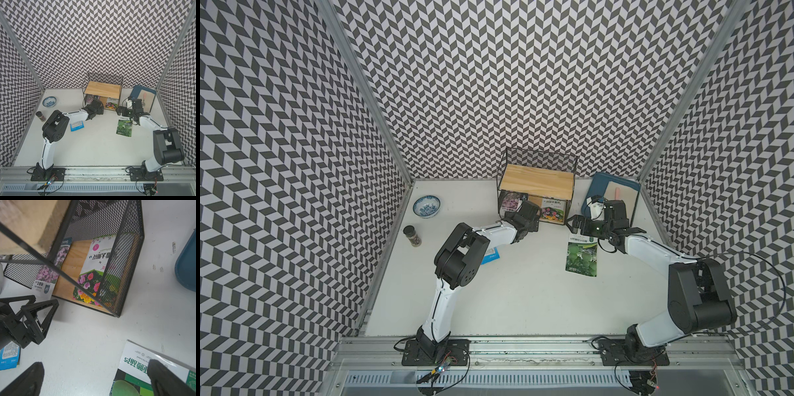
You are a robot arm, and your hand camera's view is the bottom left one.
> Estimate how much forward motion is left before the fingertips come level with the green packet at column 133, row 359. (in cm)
5.5 cm.
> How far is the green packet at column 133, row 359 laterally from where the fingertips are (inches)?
3.0 in to the right.
